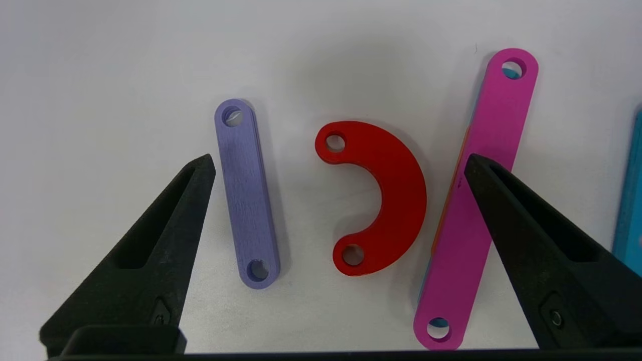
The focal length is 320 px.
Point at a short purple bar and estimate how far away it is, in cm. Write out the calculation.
Pixel: (247, 193)
Opposite edges: (231, 99), (262, 288)
Span in the image = √((262 − 231)² + (288 − 99)²) = 192 px
True span ≈ 8.9 cm
Distance from the camera = focal length × true span / span in the image = 320 × 8.9 / 192 = 14.8 cm
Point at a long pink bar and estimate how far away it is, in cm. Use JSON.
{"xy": [461, 230], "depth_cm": 13.6}
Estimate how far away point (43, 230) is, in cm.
16.7
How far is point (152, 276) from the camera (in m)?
0.07
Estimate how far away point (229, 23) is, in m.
0.17
